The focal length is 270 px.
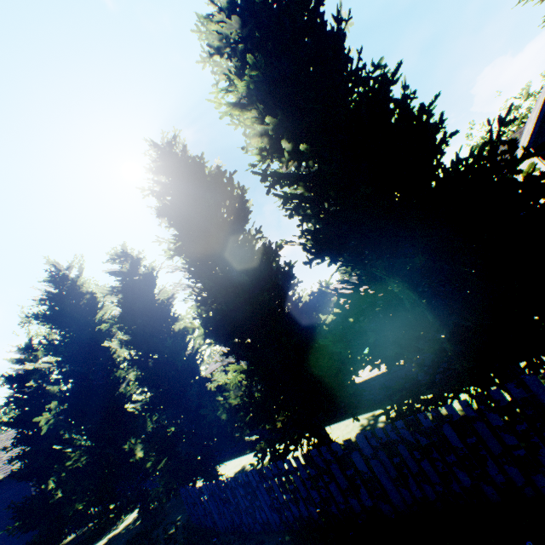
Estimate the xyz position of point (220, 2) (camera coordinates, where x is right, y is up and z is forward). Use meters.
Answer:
(-1.42, 7.44, 7.52)

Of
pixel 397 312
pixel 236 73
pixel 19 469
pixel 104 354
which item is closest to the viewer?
pixel 397 312

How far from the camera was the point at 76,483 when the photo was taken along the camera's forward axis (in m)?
10.7

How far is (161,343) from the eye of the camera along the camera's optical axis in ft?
34.0

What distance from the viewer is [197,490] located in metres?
7.46

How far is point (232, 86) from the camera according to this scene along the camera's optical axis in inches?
313

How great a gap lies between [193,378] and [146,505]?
645 cm

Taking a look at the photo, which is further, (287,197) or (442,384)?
(287,197)

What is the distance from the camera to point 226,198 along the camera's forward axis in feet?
29.7

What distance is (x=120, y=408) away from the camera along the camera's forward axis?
42.0 ft

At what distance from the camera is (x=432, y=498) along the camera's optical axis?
3.90 m

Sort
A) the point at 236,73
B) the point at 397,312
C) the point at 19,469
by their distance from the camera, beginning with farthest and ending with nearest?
the point at 19,469, the point at 236,73, the point at 397,312

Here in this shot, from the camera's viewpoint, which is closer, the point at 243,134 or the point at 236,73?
the point at 243,134

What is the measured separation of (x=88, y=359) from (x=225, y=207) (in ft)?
38.1

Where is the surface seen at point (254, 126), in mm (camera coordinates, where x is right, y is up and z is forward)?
(-416, 3316, 6188)

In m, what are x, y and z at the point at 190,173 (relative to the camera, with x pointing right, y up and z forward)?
(-2.84, 3.43, 9.42)

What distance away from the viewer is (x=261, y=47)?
651 centimetres

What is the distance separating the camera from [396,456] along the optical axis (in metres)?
4.14

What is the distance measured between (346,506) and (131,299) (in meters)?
10.2

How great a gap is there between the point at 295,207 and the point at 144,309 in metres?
8.14

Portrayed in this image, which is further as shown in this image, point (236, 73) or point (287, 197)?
point (236, 73)

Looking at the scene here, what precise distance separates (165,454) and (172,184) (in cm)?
950

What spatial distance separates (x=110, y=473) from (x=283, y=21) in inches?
660
